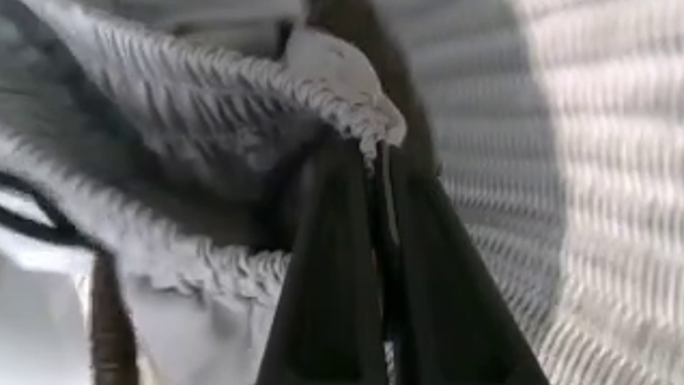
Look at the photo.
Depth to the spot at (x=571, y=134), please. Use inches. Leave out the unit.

17.3

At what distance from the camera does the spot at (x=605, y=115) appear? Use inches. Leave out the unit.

15.9

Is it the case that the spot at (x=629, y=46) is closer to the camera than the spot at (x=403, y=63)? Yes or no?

Yes

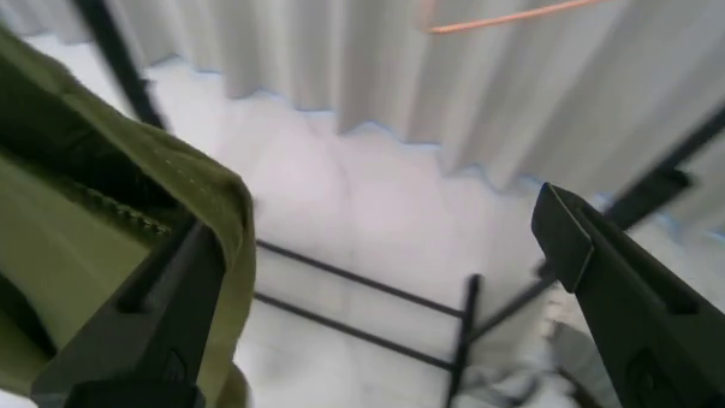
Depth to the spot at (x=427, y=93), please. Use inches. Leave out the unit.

44.3

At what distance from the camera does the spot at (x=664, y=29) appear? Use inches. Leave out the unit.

31.9

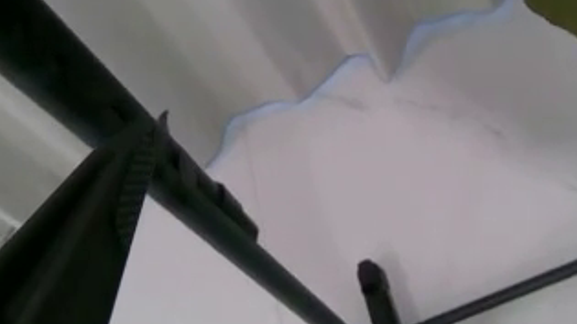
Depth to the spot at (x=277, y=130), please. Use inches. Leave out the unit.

45.4

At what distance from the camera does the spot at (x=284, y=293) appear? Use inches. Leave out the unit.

19.6

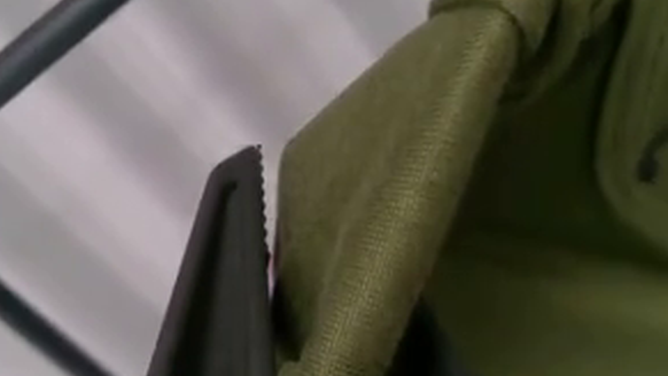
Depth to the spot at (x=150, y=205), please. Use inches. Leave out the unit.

43.4

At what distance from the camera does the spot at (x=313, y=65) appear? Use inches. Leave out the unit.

42.1

